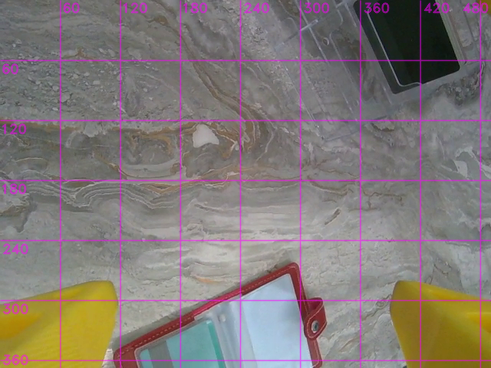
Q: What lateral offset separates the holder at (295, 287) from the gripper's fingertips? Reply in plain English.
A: The lateral offset of the holder at (295, 287) from the gripper fingertips is 1.5in right.
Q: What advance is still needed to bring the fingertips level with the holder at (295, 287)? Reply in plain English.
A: Depth-wise, along the approach, the holder at (295, 287) lies in front of the fingers by 5.3in.
